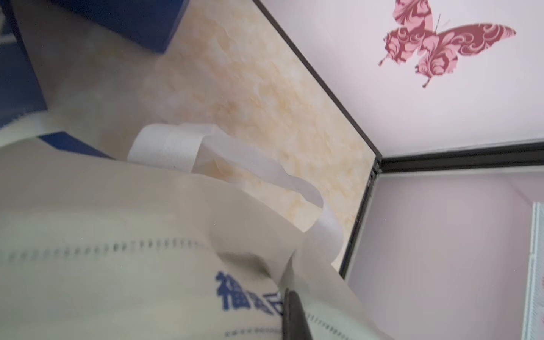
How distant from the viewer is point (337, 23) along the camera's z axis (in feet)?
1.499

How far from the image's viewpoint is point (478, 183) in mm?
513

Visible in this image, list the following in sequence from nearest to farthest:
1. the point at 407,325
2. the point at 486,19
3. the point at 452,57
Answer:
the point at 486,19
the point at 452,57
the point at 407,325

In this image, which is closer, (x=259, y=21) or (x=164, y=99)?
(x=164, y=99)

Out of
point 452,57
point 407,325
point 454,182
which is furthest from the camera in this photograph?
point 454,182

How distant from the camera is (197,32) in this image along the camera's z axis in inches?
15.15

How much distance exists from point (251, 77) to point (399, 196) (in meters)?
0.461

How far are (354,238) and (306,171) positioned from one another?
20.9 centimetres

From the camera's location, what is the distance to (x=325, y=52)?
1.683ft

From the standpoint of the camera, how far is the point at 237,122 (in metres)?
0.413

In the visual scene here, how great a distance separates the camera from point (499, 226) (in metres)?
0.449

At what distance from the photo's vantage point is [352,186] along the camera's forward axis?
1.864 ft

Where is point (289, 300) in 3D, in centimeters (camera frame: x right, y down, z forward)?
(0.6, 4.1, 8.8)

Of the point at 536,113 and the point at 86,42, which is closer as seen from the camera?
the point at 86,42

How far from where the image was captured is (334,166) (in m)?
0.537

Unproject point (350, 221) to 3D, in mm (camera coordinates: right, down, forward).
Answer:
(175, 105, 558)

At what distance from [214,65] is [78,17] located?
0.169 meters

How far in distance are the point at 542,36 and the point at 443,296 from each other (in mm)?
406

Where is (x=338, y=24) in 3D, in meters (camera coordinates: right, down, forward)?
(0.122, -0.249, 0.458)

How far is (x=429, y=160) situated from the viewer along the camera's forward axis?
23.31 inches

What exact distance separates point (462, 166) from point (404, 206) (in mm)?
148

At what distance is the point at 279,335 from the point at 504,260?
1.740 feet

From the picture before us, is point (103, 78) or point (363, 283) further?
point (363, 283)
